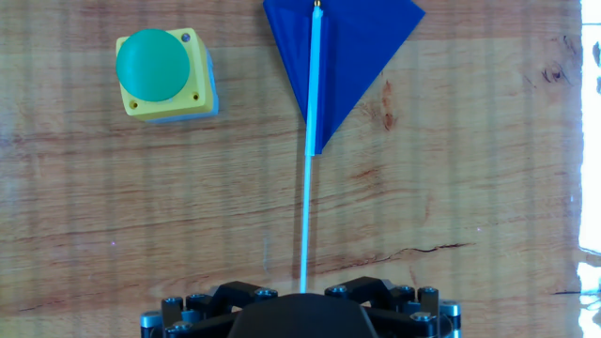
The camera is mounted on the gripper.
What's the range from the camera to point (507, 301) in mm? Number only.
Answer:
451
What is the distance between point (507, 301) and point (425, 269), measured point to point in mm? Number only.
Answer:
93
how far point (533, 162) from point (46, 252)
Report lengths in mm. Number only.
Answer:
517
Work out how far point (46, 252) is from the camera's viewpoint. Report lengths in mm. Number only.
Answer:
440
